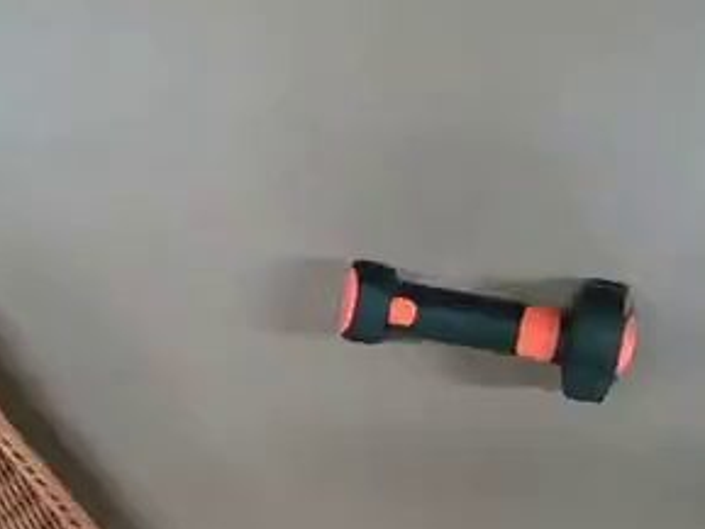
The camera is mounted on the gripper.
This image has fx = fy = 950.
### Estimate the distance from the camera to the surface at 313,310. Report lengths in centimetres. No need to be exact. Reply in plain English.
The camera is 61 cm from the surface at 313,310.

### For this image, determine the depth of the surface at 98,266. Report lengths in centimetres. No need to be exact. Reply in plain English.
Depth: 60 cm.

### What's the as-the-crow-flies distance from the surface at 206,264 to the surface at 313,310 (centimetres)? No need to be exact. Reply in plain English.
8 cm or so.

### Need depth of the surface at 206,264 from the camera. Report lengths in centimetres. No need to be exact. Reply in plain English.
About 60 cm.

### what depth is the surface at 79,254 at
Report lengths in centimetres. No need to be exact. Reply in plain English.
It's roughly 60 cm from the lens.

### how far away is the surface at 84,8 from the camera in this shot
Report lengths in centimetres. No need to be exact. Reply in plain English.
Maybe 59 cm.

### How far into the scene is the surface at 554,513, counting from the camera (centimetres)? No need to be exact. Reply in plain English.
64 cm or so.

